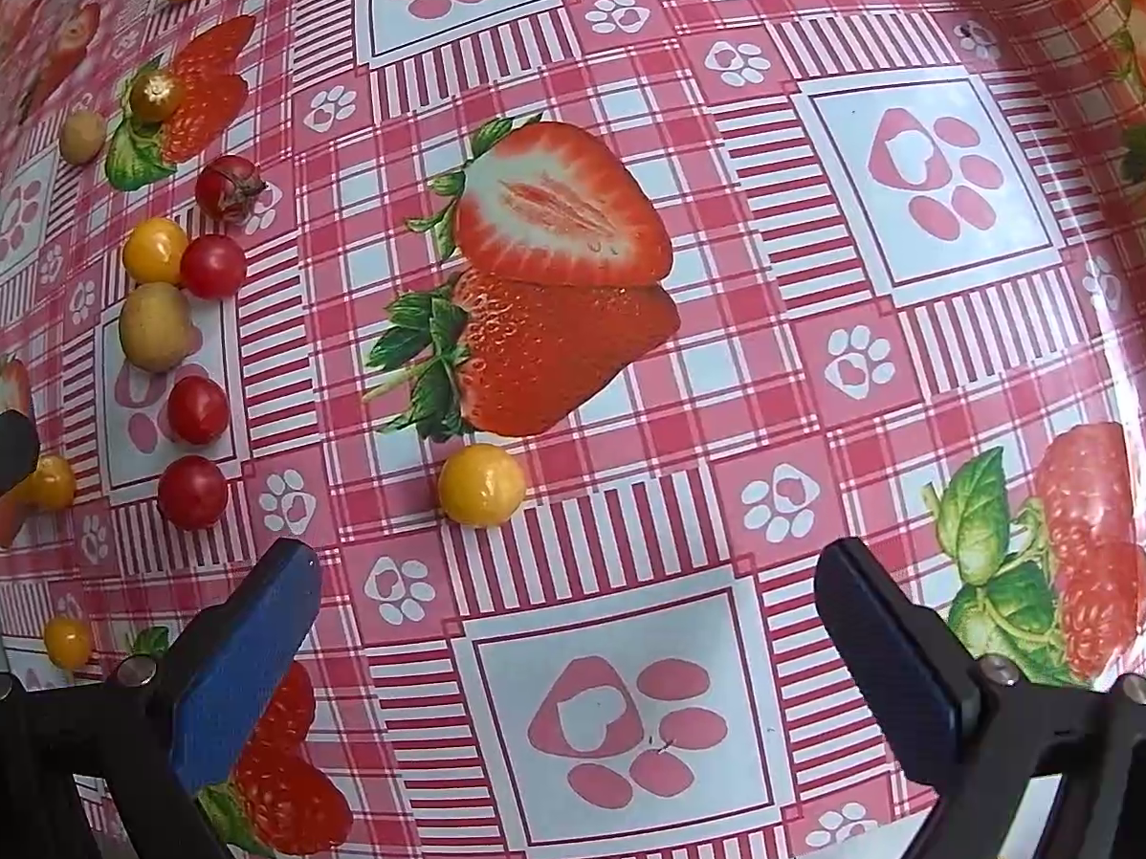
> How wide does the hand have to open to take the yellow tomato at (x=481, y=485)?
Close to 1.9 centimetres.
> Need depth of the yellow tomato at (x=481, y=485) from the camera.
Approximately 12.6 centimetres.
